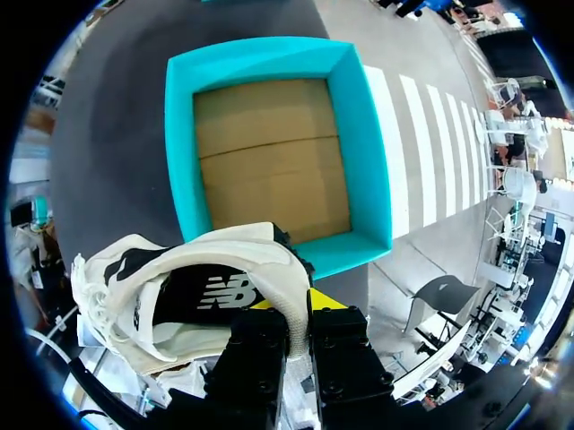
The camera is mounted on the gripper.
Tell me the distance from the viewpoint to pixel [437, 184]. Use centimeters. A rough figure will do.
148 cm

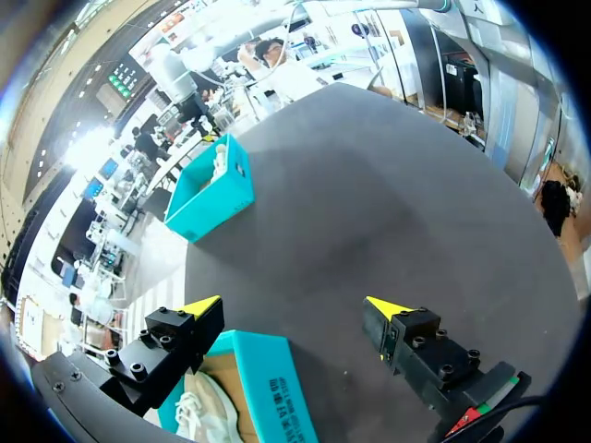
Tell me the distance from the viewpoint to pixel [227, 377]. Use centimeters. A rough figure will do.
32 cm

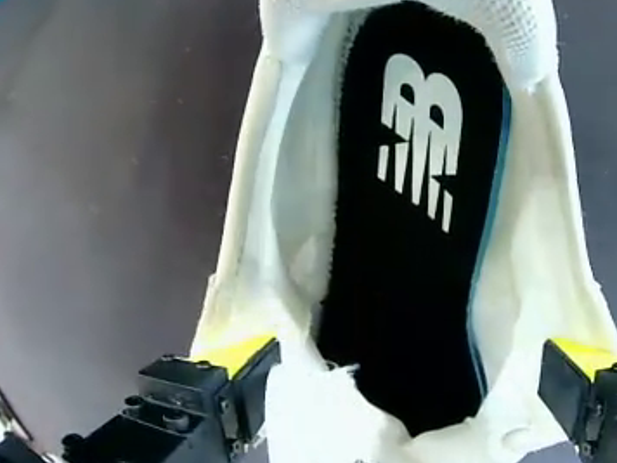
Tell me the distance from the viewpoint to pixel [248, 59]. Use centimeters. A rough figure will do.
15 cm

